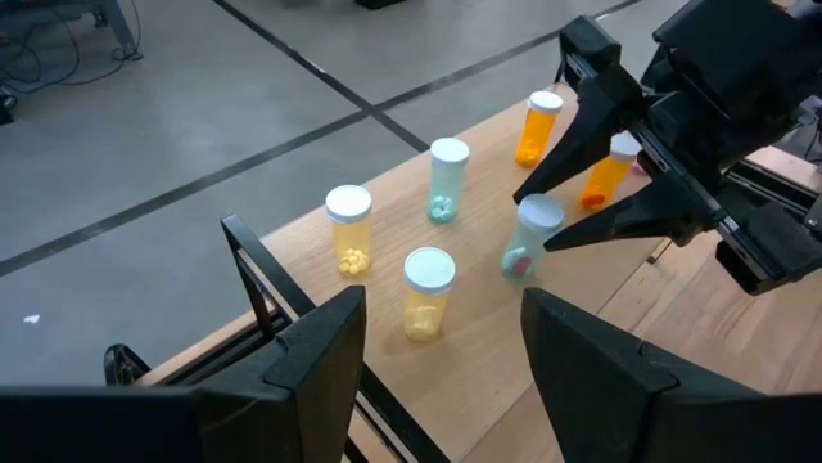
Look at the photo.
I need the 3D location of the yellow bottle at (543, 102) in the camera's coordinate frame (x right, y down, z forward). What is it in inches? [4.2, -4.2, 13.2]
